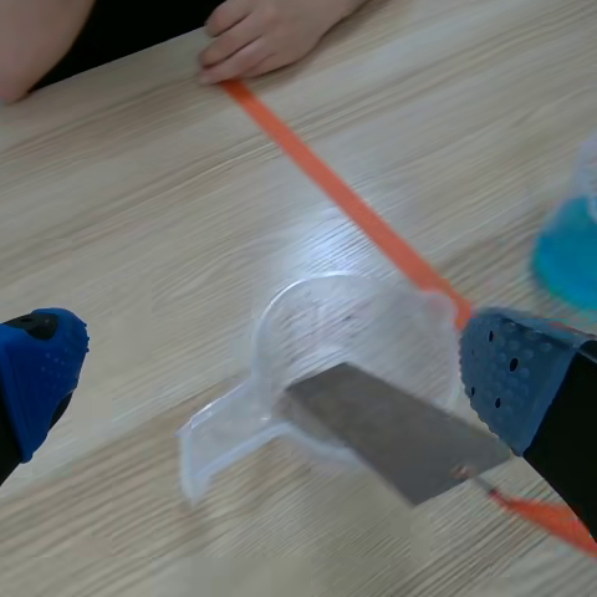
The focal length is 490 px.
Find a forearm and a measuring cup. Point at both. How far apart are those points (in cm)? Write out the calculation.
Forearm: pixel (9, 42), depth ≈ 42.6 cm
Measuring cup: pixel (581, 260), depth ≈ 29.1 cm
Gap across the image ≈ 45.5 cm
Depth gap = 42.6 - 29.1 = 13.5 cm
Distance = √(gap across the image² + depth gap²) = √(45.5² + 13.5²) = 47.5 cm
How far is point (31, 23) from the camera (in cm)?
42.7
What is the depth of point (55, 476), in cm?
29.1
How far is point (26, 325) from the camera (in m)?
0.095
